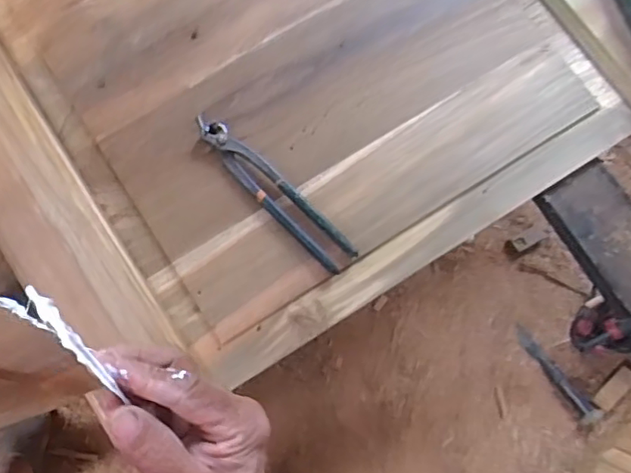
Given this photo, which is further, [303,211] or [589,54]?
[589,54]

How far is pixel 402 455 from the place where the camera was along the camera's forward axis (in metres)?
1.288

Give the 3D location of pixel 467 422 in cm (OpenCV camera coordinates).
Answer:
(30.3, 39.1, 133.6)

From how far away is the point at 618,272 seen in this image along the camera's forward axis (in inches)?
29.92

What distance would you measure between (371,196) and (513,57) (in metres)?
0.242

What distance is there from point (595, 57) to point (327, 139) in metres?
0.333

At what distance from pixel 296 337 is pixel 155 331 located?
0.156 meters

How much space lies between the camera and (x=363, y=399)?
1.310 metres

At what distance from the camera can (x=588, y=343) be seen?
1.358 metres

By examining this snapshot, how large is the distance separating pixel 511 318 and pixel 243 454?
46.06 inches

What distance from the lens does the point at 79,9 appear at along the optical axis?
0.704m

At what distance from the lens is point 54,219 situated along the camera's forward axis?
24.95 inches

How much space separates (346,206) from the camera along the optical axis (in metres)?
0.705

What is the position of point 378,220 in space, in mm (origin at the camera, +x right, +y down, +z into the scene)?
(64, -16, 706)

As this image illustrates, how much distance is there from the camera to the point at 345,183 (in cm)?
71.2

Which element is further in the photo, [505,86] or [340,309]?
[505,86]

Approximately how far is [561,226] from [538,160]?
0.281 ft

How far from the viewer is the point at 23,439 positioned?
1.143 meters

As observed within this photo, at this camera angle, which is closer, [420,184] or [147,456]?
[147,456]

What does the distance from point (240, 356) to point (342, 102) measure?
316mm

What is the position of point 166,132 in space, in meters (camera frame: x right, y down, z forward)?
(-0.173, -0.120, 0.685)

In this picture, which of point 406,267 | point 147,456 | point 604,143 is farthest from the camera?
point 604,143

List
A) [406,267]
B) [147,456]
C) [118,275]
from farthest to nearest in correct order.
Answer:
[406,267] > [118,275] > [147,456]
